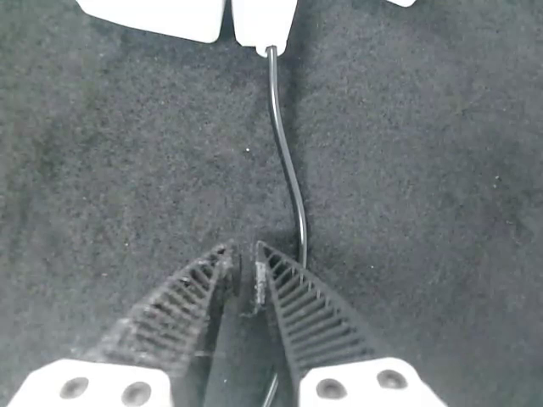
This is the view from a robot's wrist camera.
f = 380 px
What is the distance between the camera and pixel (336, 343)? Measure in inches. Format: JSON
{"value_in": 3.4}
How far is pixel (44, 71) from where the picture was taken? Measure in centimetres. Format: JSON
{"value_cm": 15.0}
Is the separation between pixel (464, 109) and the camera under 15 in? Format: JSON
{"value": true}
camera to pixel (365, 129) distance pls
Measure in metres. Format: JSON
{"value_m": 0.157}
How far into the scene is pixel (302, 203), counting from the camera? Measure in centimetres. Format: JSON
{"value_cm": 15.1}
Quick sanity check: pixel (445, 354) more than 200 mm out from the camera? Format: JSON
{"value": false}
